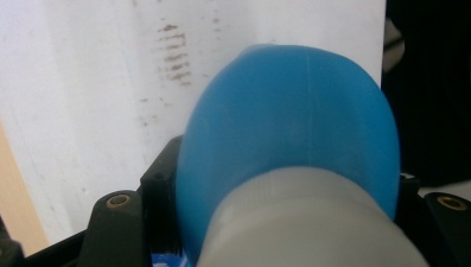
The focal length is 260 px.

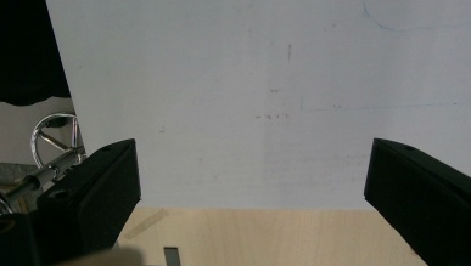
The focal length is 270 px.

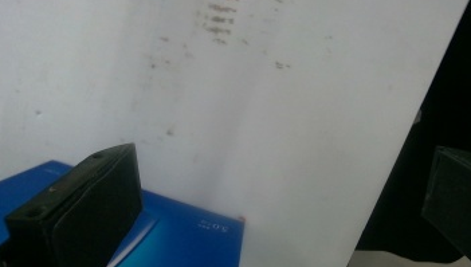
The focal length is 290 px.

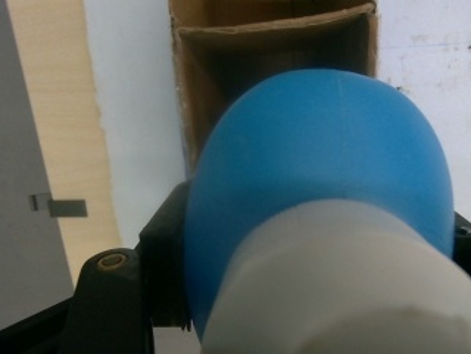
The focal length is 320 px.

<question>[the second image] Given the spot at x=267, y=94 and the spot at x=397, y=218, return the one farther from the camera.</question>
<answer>the spot at x=267, y=94</answer>
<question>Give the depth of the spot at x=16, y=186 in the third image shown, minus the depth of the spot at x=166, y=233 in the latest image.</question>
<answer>0.207 m</answer>
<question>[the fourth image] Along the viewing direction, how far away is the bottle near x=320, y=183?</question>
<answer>approx. 0.076 m</answer>
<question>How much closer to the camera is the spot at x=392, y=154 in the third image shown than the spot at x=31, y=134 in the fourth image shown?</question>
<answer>0.752 m</answer>
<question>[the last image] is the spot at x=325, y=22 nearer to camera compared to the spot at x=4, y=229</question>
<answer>yes</answer>
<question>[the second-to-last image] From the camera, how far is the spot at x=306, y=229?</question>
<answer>approx. 0.355 m</answer>
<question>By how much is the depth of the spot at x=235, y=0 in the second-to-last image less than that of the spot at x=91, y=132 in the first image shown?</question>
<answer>0.052 m</answer>
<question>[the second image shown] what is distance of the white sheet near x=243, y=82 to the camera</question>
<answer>approx. 0.266 m</answer>
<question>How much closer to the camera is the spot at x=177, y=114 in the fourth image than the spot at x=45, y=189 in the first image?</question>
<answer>0.051 m</answer>
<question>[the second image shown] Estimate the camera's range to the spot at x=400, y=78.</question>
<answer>approx. 0.256 m</answer>
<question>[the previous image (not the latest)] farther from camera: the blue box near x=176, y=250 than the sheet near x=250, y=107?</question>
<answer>no</answer>
